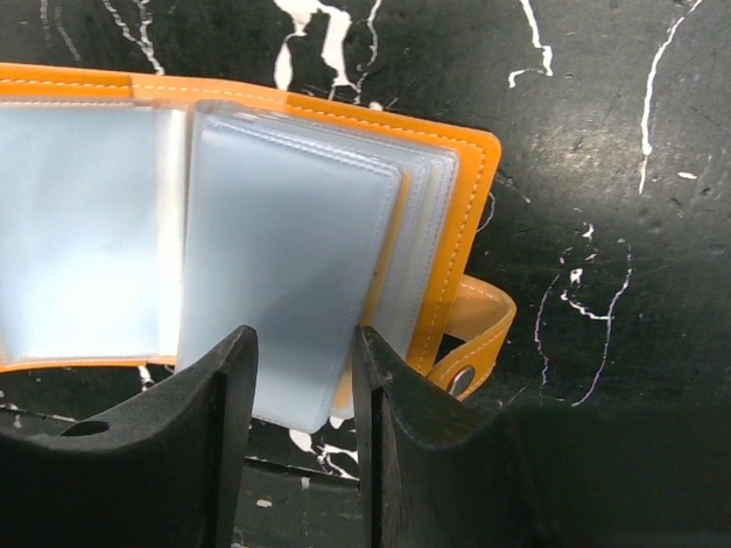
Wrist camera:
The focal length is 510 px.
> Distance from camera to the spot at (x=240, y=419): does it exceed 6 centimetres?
Yes.
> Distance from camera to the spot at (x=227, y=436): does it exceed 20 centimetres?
No.
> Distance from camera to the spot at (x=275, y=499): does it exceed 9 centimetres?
Yes.
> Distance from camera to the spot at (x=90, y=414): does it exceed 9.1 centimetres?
Yes.
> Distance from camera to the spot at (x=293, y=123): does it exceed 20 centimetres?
No.
